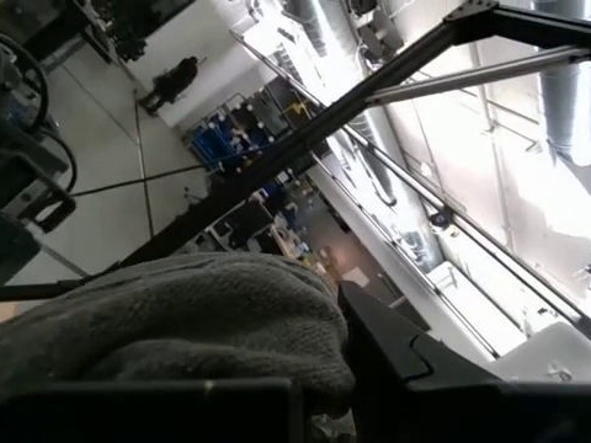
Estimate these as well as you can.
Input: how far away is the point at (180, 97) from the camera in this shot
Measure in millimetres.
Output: About 5348 mm.
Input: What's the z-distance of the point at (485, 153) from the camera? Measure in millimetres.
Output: Estimated at 3556 mm.
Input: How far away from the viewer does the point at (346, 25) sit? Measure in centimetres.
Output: Close to 408.9 cm.
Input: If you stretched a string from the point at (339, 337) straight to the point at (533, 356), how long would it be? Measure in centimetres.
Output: The distance is about 293.4 cm.
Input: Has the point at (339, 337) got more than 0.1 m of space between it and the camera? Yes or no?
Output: no
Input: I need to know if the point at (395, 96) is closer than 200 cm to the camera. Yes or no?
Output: yes
